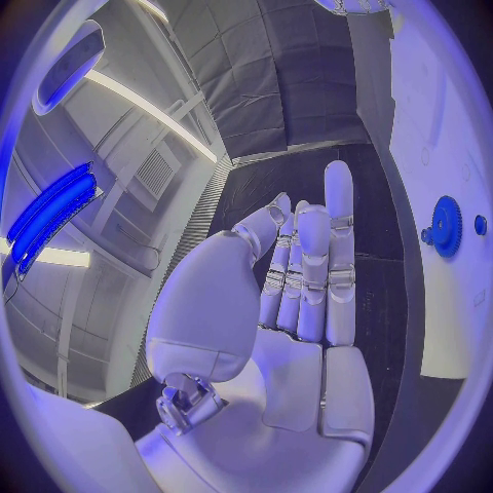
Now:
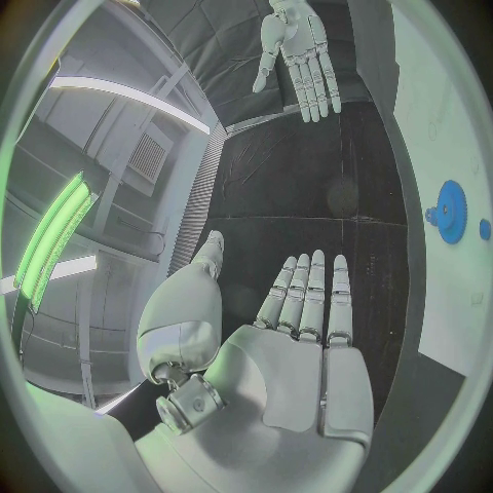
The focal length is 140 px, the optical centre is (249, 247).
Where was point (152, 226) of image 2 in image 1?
[150, 241]
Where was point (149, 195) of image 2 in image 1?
[151, 210]
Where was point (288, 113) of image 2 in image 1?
[291, 152]
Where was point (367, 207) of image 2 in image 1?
[363, 244]
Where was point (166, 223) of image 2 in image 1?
[164, 241]
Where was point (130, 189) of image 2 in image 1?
[134, 199]
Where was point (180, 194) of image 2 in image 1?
[181, 216]
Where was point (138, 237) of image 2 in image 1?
[134, 248]
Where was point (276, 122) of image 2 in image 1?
[280, 160]
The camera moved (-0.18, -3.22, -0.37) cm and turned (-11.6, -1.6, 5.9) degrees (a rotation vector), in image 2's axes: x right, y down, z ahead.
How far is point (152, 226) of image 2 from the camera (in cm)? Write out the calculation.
Match in image 1: (150, 241)
Lens distortion: too large to triangulate
Estimated depth: about 161.7 cm
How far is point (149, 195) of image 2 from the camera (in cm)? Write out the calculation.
Match in image 1: (151, 210)
Lens distortion: too large to triangulate
Estimated depth: about 153.3 cm
